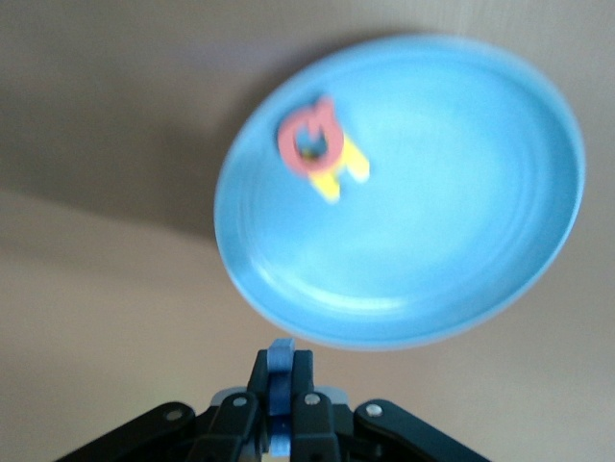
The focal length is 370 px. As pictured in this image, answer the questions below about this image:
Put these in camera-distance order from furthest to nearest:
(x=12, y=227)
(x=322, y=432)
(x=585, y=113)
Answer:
(x=12, y=227)
(x=585, y=113)
(x=322, y=432)

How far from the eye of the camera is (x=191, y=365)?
314mm

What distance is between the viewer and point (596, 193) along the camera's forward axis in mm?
221

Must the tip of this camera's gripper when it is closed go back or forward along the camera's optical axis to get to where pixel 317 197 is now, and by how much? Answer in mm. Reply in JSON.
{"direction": "forward", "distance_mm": 50}

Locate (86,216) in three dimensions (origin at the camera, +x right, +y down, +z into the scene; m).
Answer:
(-0.135, -0.010, 0.223)

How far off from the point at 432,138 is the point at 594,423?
0.390 metres

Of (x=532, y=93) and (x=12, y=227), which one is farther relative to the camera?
(x=12, y=227)

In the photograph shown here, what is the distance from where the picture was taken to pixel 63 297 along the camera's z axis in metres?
0.264

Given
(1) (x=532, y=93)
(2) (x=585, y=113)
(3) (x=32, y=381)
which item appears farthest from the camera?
(3) (x=32, y=381)

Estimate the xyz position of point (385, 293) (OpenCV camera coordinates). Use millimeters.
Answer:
(53, 42, 259)

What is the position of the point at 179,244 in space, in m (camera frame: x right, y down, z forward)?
(-0.084, 0.008, 0.238)

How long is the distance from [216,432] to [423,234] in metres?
0.174

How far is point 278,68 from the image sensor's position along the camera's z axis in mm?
176

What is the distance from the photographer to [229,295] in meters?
0.265

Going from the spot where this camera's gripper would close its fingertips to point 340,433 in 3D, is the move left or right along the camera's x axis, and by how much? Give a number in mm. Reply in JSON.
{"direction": "right", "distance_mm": 20}

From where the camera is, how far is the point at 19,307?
26.9 centimetres

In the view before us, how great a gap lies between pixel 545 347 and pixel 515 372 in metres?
0.038

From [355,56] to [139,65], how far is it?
3.98 inches

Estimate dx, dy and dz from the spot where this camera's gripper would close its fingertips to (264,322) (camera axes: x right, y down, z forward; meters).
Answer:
(-0.023, 0.009, 0.119)

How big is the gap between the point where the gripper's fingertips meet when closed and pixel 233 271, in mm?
76

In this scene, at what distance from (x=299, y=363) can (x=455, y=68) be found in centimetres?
14.6

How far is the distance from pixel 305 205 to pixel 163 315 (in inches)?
5.70

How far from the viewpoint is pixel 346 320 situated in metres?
0.264

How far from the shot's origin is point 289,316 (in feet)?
0.825

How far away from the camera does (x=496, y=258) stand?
239mm

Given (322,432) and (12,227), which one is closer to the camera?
(322,432)

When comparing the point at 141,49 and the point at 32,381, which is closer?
the point at 141,49
